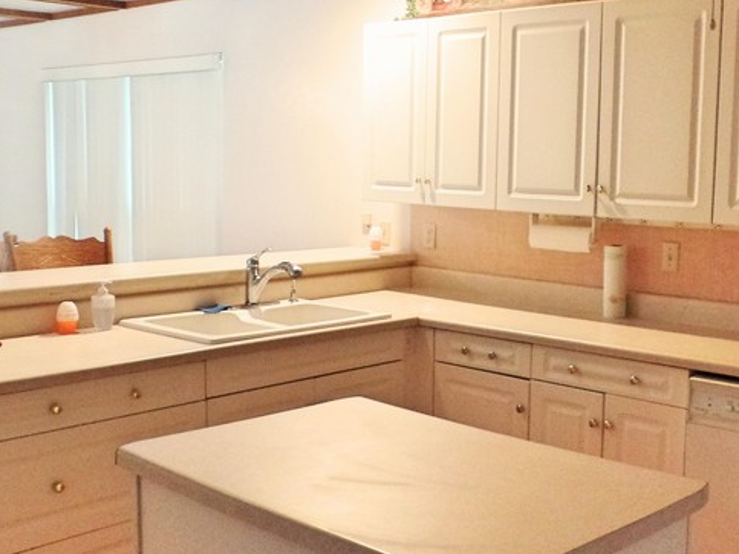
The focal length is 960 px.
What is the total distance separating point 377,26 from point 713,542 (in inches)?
94.4

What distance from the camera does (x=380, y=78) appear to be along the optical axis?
13.1 feet

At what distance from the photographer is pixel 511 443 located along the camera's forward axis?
1.87m

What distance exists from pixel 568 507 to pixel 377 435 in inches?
20.3

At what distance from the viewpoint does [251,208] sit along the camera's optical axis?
5.09 metres

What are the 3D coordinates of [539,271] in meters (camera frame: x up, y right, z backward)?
(0.02, 0.69, -3.88)

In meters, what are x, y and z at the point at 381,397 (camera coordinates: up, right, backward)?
(-0.44, 0.05, -3.56)

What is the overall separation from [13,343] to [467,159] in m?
1.75

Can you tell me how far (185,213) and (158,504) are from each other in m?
3.89

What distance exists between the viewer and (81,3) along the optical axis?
5727 millimetres

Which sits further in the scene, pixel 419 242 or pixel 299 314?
pixel 419 242

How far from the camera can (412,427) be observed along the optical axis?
198 centimetres

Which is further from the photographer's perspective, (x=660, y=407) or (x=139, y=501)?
(x=660, y=407)

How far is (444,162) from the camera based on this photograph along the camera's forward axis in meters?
3.79

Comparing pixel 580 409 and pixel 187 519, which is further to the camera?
pixel 580 409

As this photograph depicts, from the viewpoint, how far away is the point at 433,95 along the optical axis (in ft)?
12.4

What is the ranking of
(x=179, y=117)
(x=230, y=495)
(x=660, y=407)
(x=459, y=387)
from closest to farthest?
(x=230, y=495), (x=660, y=407), (x=459, y=387), (x=179, y=117)

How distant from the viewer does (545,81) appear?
344cm

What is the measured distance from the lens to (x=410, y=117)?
3.89 m

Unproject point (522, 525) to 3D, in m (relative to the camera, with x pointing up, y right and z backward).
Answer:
(-0.37, 0.23, -1.43)

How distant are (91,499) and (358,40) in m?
2.53

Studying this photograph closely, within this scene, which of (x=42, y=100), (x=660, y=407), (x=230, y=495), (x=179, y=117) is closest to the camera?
(x=230, y=495)

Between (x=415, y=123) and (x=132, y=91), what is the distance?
2514 millimetres
